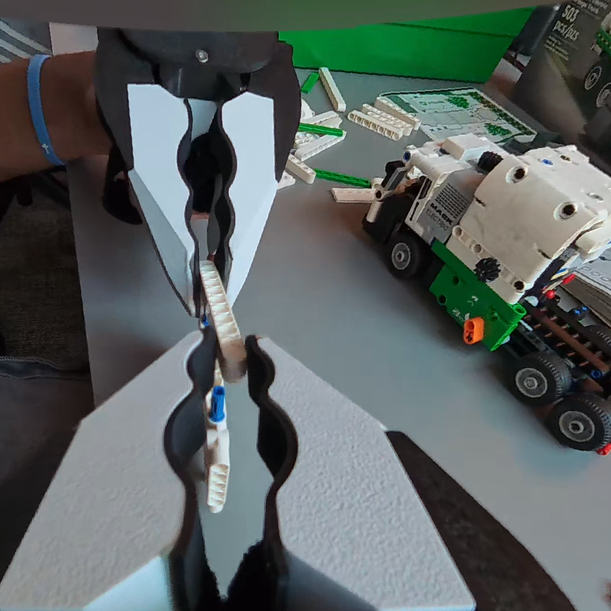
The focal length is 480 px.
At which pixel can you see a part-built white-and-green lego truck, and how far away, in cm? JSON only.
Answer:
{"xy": [520, 250], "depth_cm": 28.2}

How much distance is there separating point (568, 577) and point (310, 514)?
21.7 centimetres

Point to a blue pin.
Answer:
[216, 403]

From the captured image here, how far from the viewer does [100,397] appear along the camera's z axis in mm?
225

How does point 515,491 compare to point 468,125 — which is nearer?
point 515,491

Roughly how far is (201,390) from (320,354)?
0.567 ft

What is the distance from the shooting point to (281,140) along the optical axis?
231mm

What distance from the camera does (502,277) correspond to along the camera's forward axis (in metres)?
0.293

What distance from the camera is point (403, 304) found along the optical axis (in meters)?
0.338

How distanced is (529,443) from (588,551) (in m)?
0.060

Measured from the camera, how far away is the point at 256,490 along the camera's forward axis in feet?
0.699

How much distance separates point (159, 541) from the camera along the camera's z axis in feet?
0.213

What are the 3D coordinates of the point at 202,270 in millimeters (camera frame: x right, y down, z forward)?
(-44, -13, 200)

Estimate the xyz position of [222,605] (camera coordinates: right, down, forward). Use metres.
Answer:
(-0.034, 0.120, 0.172)

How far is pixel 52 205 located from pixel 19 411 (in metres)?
1.224

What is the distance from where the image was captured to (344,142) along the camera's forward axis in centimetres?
48.4

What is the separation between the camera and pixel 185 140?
0.719 feet
